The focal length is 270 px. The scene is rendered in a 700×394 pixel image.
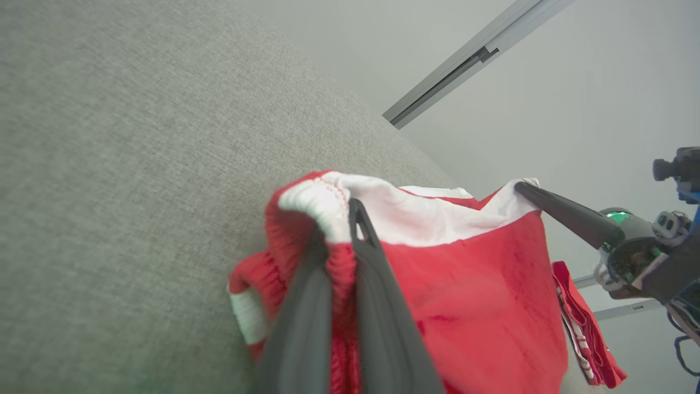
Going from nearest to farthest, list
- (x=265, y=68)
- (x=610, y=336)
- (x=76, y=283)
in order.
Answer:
(x=76, y=283)
(x=265, y=68)
(x=610, y=336)

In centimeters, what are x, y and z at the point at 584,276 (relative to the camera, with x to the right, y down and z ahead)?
(93.3, 35.1, 102.8)

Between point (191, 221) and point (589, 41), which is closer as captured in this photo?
point (191, 221)

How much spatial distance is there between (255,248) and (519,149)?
0.746m

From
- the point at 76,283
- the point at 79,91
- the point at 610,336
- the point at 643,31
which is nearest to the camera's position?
the point at 76,283

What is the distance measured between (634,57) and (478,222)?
1.948 ft

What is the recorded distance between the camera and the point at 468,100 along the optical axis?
23.76 inches

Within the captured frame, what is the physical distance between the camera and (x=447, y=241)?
0.216 m

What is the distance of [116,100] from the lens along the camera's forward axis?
0.110 meters

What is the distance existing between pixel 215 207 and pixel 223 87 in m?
0.080

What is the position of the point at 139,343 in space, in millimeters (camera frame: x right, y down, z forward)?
(-64, 48, 79)

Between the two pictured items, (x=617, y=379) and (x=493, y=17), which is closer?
(x=617, y=379)

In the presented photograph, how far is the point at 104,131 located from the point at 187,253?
58 millimetres

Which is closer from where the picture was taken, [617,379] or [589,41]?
[617,379]

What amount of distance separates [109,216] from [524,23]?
0.652m

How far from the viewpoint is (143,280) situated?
0.087 meters

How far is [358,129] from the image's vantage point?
0.246 m

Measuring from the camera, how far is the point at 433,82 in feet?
1.906

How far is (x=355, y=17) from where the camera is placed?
502 millimetres

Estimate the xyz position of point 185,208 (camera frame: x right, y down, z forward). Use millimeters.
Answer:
(-66, 8, 107)

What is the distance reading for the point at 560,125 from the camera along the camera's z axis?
2.031 feet

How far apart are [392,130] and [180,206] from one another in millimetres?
255

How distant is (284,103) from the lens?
0.187 m
